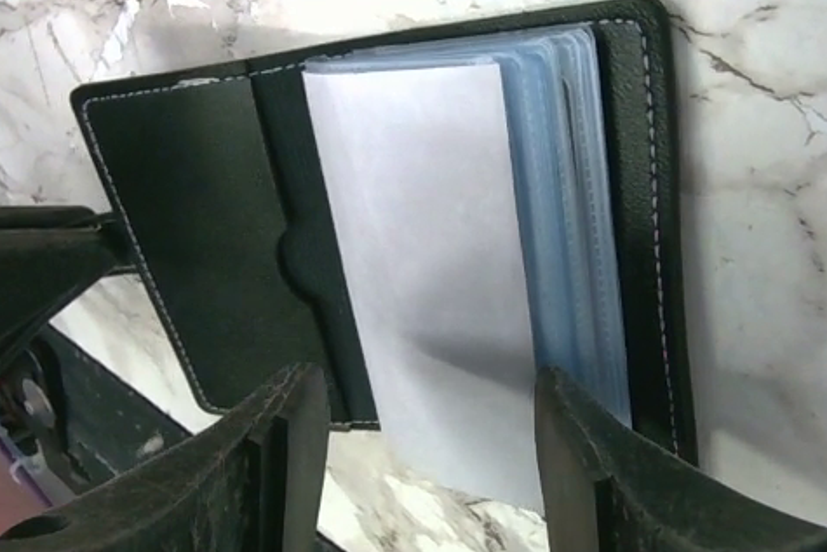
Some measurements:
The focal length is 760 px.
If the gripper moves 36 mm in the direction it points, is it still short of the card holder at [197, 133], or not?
yes
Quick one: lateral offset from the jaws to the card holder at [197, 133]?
Best guess: 58 mm left.
